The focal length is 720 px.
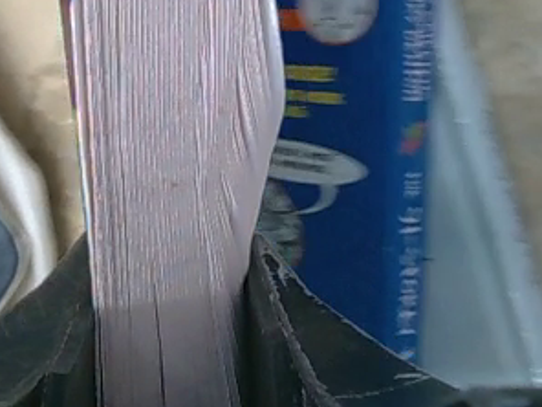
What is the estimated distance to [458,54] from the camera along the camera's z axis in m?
0.232

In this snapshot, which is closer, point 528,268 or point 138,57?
point 138,57

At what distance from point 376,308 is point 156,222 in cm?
12.3

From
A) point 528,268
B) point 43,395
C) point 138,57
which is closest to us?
point 43,395

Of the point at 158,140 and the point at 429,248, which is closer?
the point at 158,140

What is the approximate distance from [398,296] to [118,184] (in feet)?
0.428

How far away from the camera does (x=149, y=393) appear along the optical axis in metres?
0.105

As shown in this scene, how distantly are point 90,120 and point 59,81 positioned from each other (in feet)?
0.919

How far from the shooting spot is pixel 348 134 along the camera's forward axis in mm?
204

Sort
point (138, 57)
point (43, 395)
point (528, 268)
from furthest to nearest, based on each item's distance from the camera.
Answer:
point (528, 268), point (138, 57), point (43, 395)

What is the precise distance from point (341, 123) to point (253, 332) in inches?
4.22

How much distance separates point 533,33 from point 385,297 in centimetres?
8.9

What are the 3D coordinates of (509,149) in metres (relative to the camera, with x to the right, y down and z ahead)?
(0.073, -0.017, 0.230)

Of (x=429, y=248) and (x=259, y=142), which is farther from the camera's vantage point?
(x=429, y=248)

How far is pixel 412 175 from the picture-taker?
210 mm

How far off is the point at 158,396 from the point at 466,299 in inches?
6.00

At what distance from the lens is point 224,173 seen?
10.8 centimetres

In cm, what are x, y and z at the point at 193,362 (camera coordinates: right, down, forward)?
(-1.2, 2.3, 10.7)

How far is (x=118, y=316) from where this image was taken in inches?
4.08

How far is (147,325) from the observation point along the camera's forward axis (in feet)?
0.345

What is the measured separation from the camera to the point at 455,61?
0.233 m

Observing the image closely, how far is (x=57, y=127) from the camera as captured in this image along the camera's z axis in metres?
0.374

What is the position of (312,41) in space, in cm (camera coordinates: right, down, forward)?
(1.1, -4.4, 19.7)
